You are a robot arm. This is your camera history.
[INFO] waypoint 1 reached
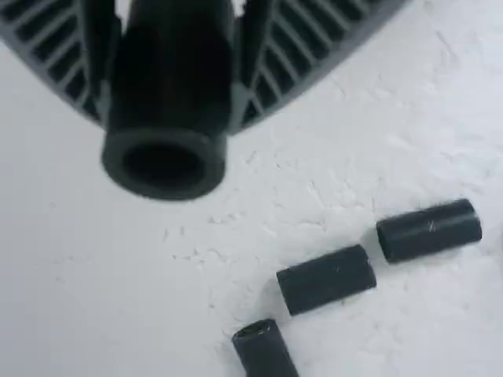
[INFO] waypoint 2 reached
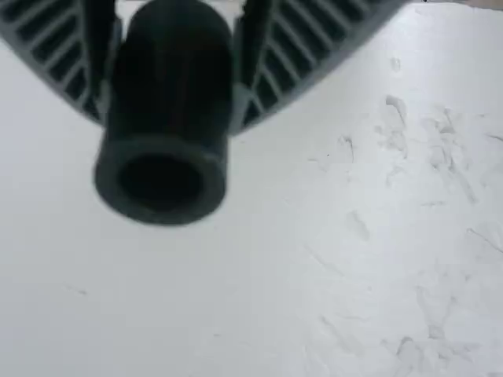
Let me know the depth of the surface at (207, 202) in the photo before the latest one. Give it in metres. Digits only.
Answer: 0.275
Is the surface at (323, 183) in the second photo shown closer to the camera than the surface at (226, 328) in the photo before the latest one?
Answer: yes
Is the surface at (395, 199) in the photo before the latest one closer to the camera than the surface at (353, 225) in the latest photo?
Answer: no
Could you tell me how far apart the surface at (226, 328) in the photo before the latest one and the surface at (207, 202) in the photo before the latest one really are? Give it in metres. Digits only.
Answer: 0.094
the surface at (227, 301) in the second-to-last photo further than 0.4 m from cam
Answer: no
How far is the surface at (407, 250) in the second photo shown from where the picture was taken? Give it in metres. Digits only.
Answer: 0.229
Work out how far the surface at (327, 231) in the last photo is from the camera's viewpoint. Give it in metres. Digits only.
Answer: 0.226
